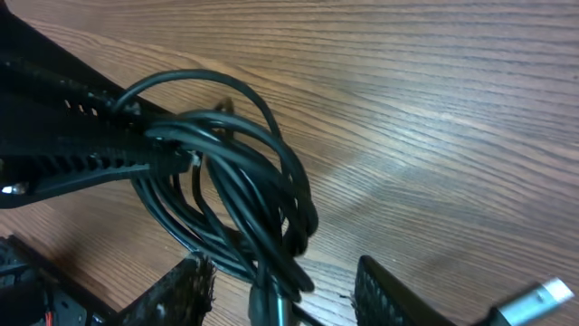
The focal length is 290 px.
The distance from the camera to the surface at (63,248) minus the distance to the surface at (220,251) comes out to 32 centimetres.
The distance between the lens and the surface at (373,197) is 28 centimetres.
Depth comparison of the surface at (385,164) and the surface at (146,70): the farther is the surface at (146,70).
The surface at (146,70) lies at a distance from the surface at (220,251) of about 35 centimetres.
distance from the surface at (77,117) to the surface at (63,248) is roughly 49 centimetres
